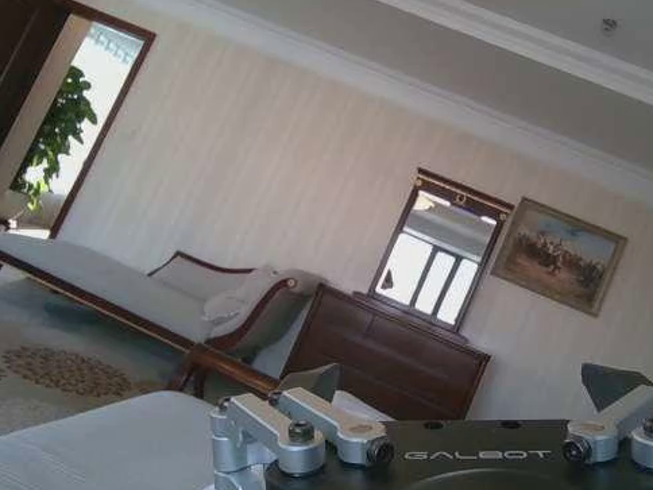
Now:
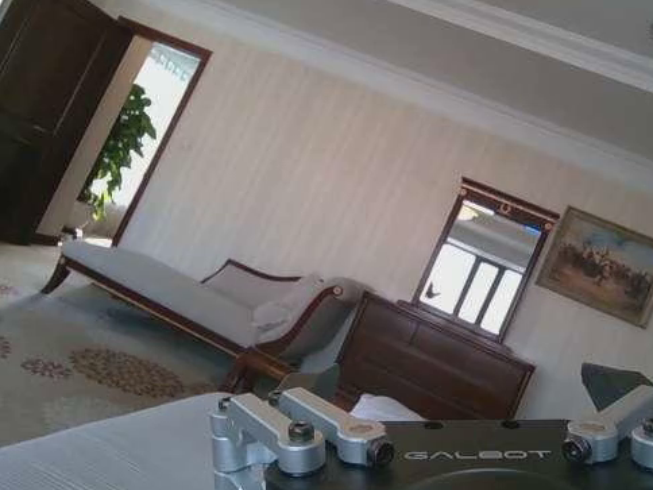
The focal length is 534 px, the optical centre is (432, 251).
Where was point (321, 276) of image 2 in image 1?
[275, 267]
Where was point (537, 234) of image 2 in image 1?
[492, 224]
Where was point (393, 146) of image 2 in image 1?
[348, 135]
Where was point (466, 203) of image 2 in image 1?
[422, 193]
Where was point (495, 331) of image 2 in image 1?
[451, 321]
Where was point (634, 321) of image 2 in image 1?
[587, 310]
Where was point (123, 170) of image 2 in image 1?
[61, 157]
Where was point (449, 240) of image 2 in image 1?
[406, 230]
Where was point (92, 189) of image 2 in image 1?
[26, 177]
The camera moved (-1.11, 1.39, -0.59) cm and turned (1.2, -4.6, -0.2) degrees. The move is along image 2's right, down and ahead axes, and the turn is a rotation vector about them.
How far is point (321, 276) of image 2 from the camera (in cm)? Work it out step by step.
Same point in image 1: (275, 267)
Lens distortion: small
Corrected for the turn = (275, 267) rotated by (-1.2, 4.6, 0.2) degrees = (320, 277)
Parallax in x = 320 − 321 = -1 px, too small to triangulate
Depth ≈ 393.1 cm
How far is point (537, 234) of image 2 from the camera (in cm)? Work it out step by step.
Same point in image 1: (492, 224)
Lens distortion: small
Corrected for the turn = (492, 224) rotated by (-1.2, 4.6, 0.2) degrees = (536, 235)
Parallax in x = 536 − 537 = -1 px, too small to triangulate
Depth ≈ 375.1 cm
